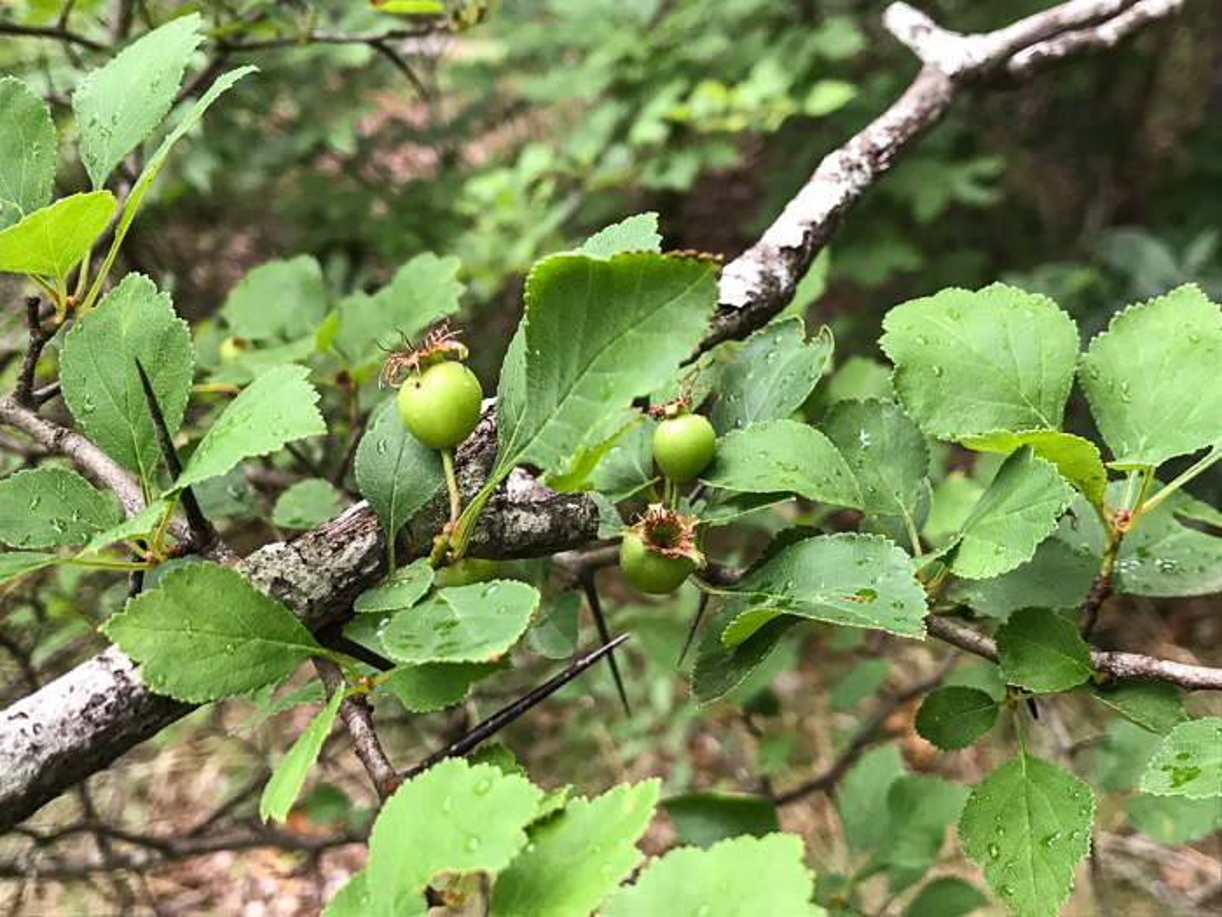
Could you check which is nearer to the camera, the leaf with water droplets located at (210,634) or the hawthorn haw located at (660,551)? the leaf with water droplets
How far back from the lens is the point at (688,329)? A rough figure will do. 14 centimeters
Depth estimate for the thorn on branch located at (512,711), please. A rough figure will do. 16 centimeters
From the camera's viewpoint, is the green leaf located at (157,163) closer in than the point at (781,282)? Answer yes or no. yes
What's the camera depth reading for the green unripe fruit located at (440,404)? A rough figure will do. 17 centimeters
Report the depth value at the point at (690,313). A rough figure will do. 14 centimeters
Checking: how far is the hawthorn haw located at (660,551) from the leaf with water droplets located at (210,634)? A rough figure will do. 7 centimeters
